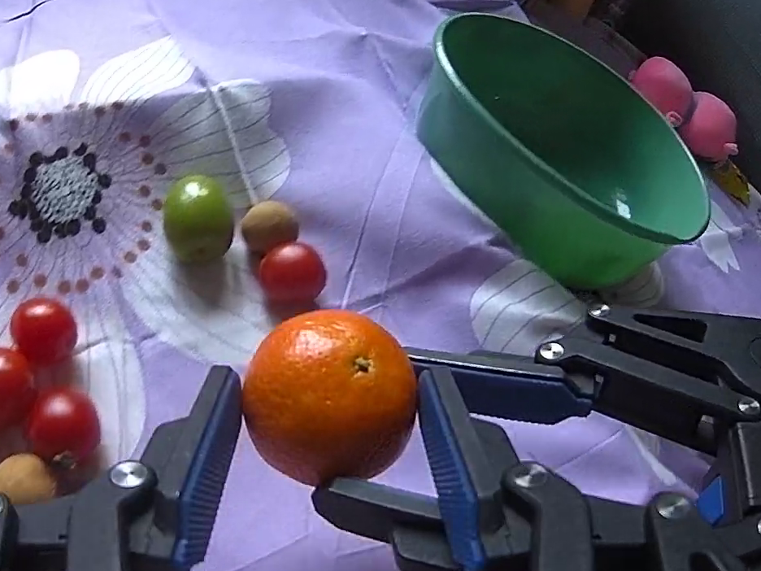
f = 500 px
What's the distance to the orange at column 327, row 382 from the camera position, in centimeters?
approximately 10.4 cm

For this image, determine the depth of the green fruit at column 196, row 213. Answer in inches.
approximately 7.9 in

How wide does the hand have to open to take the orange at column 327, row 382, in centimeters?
approximately 4.0 cm

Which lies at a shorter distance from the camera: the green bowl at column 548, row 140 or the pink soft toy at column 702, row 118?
the green bowl

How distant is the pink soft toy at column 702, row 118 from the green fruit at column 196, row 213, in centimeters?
approximately 63.1 cm

